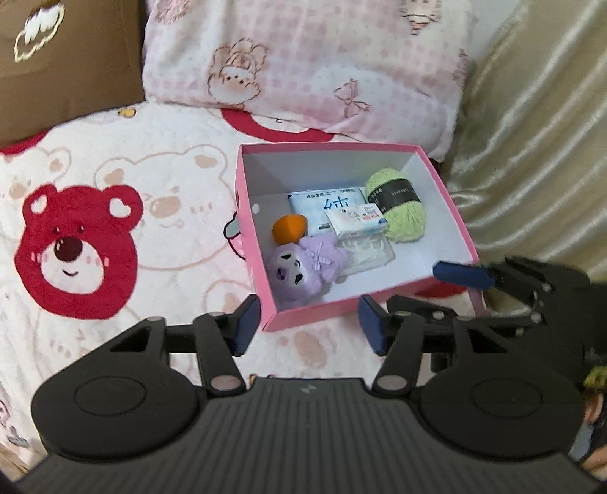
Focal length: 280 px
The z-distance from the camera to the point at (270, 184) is 15.8 in.
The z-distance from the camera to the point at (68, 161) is 13.5 in.
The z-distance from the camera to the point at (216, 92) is 17.2 in.
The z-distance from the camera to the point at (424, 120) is 19.1 in.
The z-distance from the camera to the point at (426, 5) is 13.8 in.
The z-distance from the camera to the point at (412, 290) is 13.8 in.
